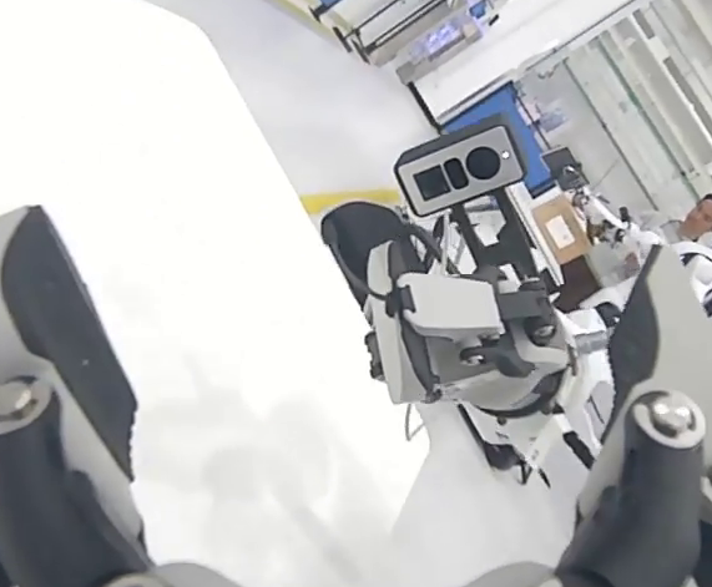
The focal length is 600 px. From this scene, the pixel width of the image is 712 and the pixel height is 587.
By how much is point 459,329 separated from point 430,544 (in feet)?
7.286

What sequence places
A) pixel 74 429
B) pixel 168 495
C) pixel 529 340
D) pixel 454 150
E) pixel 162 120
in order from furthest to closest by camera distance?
pixel 162 120 → pixel 168 495 → pixel 454 150 → pixel 529 340 → pixel 74 429

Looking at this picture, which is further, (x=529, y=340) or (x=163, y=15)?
(x=163, y=15)

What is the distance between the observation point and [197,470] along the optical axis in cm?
38.7

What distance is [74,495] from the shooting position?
0.243 ft

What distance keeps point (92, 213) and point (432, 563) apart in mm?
2115

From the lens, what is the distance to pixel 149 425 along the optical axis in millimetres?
367

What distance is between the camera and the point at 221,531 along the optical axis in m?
0.379

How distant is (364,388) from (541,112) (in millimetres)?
5851

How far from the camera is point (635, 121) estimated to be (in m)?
5.656

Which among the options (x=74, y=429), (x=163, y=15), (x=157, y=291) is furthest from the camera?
(x=163, y=15)

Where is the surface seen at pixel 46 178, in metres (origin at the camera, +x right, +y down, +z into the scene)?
(-0.205, -0.075, 0.384)

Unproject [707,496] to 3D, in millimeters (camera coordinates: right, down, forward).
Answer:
(46, 27, 81)

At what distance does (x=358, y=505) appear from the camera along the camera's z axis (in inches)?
20.90

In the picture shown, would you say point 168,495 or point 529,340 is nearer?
point 529,340

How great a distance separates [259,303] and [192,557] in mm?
243

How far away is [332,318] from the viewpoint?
2.178 feet

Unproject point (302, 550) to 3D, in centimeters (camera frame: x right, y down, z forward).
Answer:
(-3.8, 18.0, 43.7)

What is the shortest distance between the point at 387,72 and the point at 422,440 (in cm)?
549.2

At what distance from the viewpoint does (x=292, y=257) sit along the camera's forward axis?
653mm

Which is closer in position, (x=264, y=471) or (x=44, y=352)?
(x=44, y=352)

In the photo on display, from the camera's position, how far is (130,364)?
0.377m

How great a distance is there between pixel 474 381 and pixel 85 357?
0.197 m
